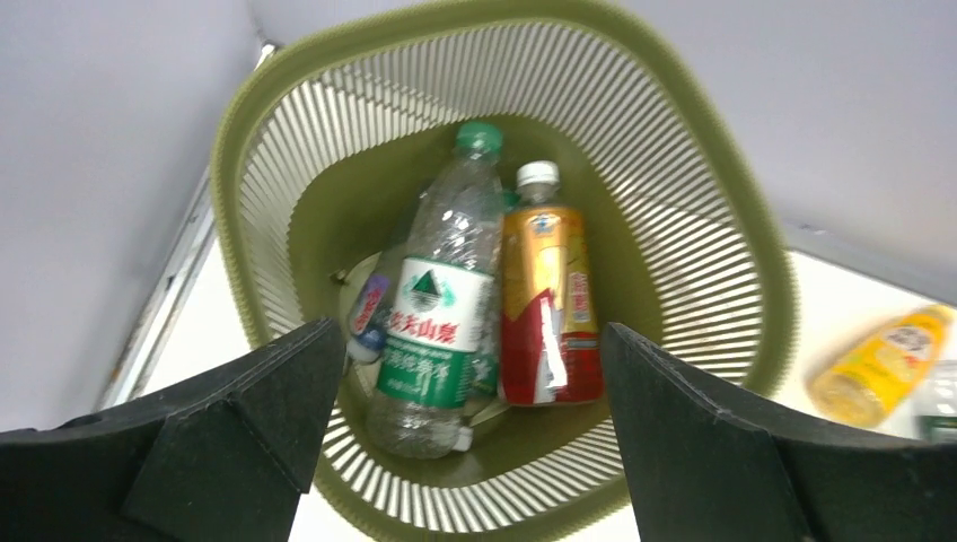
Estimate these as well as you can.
From the jaws, the green-label bottle located at (x=436, y=328) is off to the left as seen in the photo.
Keeping the gripper fixed, to line up with it the orange bottle located at (x=547, y=315) would have to be pushed in this view to the left.
